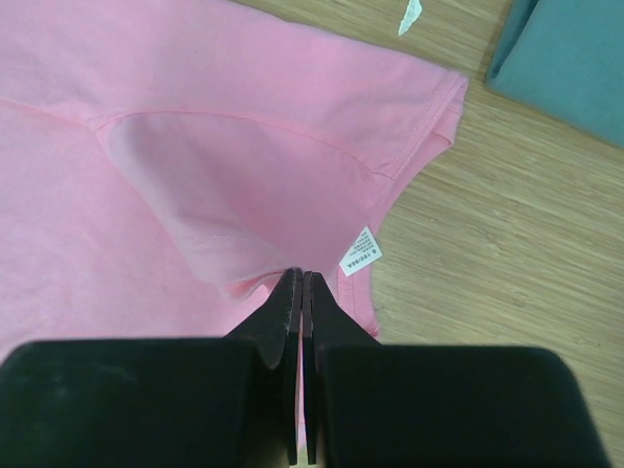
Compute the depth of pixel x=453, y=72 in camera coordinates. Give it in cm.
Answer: ~27.5cm.
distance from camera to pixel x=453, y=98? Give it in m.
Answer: ~0.280m.
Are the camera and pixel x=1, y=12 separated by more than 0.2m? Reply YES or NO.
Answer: YES.
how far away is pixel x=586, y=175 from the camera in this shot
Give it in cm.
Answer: ~30.0cm.
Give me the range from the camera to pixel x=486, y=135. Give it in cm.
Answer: ~29.2cm.
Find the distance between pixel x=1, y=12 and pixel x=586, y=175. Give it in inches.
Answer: ~16.5in.
